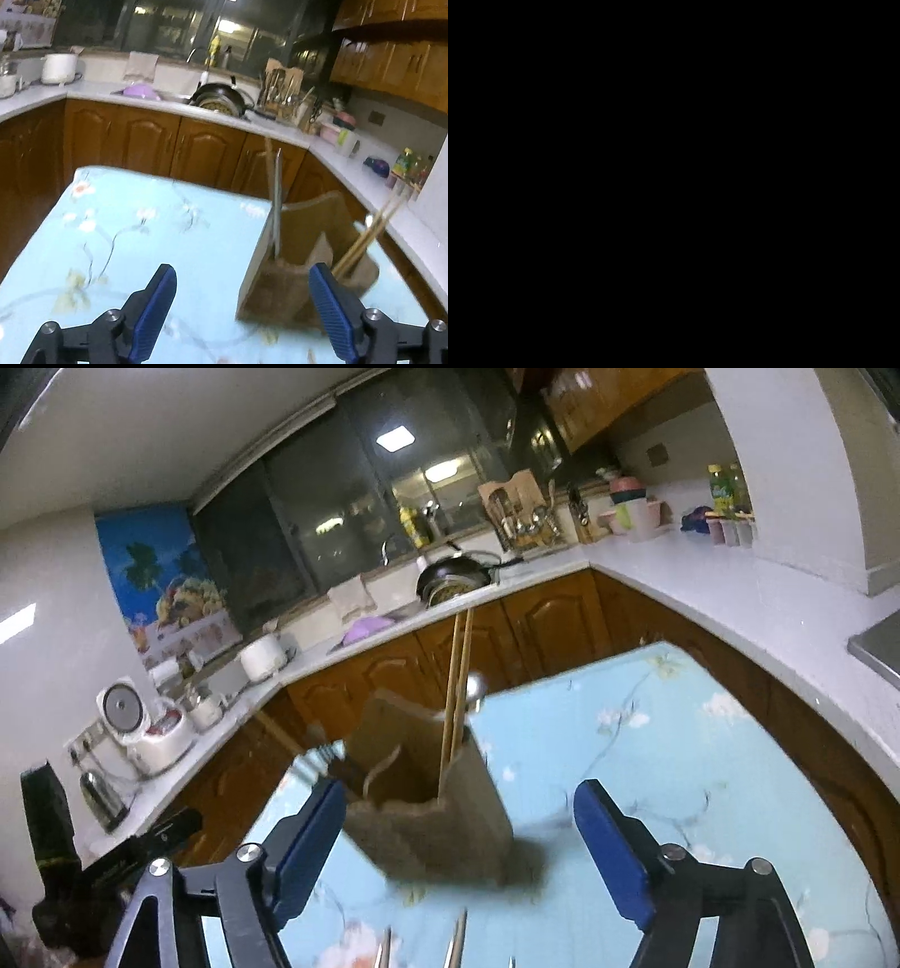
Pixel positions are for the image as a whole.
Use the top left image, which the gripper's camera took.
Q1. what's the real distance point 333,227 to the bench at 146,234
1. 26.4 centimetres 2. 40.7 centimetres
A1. 1

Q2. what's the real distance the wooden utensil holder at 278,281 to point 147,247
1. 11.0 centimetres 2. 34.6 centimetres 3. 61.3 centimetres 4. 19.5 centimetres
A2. 4

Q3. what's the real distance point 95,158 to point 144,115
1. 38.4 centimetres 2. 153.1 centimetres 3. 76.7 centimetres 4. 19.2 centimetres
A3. 1

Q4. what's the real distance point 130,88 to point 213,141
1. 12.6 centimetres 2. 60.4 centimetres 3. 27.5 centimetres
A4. 2

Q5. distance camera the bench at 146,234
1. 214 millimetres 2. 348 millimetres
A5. 2

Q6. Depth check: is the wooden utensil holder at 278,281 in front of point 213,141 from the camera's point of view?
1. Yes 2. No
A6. 1

